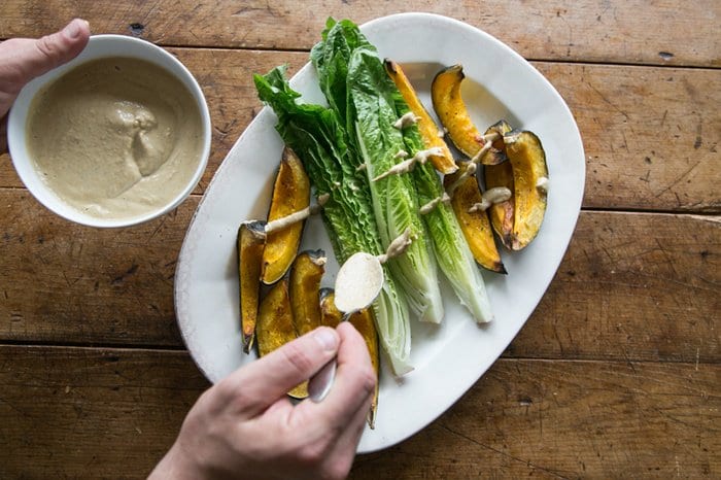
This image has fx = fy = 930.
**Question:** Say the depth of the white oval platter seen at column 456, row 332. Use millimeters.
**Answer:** 667 millimeters

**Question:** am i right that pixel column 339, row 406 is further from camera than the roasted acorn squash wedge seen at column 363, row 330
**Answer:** no

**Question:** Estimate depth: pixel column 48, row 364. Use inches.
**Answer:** 27.3 inches

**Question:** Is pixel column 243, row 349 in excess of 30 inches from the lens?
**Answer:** no

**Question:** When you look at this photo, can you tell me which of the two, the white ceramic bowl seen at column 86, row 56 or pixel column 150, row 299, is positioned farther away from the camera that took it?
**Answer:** pixel column 150, row 299

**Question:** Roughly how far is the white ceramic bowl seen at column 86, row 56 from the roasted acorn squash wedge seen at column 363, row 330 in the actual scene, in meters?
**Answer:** 0.259 meters

